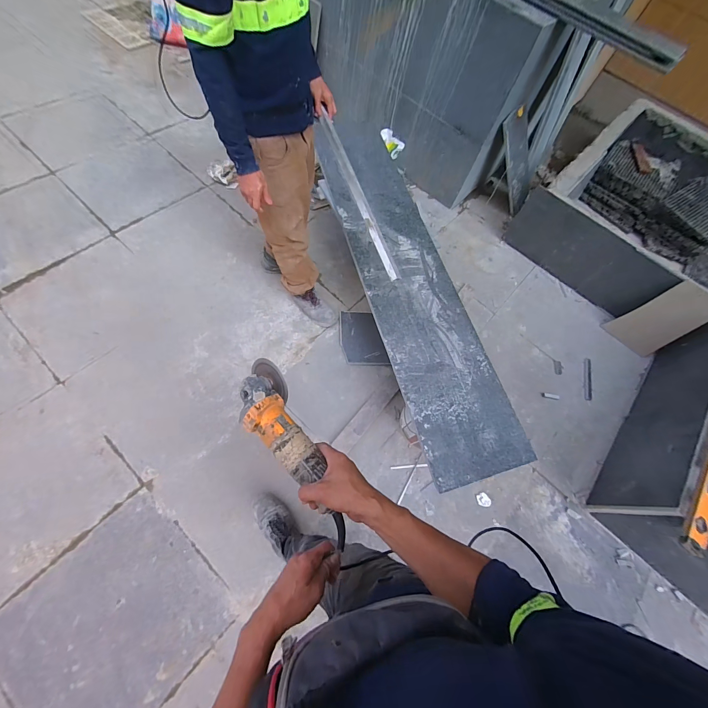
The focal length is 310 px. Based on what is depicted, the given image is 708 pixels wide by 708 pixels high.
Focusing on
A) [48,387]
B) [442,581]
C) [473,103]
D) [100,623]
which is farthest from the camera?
[473,103]

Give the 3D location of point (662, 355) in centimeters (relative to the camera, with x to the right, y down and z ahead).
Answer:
(176.4, 0.7, 178.6)

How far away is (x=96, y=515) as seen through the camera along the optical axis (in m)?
1.226

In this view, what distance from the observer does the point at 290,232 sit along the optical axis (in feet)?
4.018

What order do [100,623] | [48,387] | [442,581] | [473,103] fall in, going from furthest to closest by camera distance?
[473,103], [48,387], [100,623], [442,581]

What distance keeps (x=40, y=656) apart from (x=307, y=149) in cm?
195.5

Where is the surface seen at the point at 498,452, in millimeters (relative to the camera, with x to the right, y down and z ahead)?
(535, 365, 1155)

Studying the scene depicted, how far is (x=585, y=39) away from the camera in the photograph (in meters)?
1.851

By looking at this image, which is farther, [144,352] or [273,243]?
[144,352]

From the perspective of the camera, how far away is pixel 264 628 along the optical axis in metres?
0.411

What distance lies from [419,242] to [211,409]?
126.3 centimetres

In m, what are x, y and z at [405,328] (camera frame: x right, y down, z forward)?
(0.218, -0.107, 1.326)

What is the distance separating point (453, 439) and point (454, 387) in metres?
0.204

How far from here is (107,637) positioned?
1.078m

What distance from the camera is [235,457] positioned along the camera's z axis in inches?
53.44

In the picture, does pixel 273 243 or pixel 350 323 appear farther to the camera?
pixel 350 323

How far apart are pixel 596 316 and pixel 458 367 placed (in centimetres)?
141.9

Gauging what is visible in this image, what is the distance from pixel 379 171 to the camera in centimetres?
174.8

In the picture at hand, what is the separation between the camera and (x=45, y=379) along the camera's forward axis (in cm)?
141.3

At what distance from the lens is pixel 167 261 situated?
1.793 metres

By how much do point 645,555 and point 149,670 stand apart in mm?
2010

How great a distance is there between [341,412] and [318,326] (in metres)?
0.484
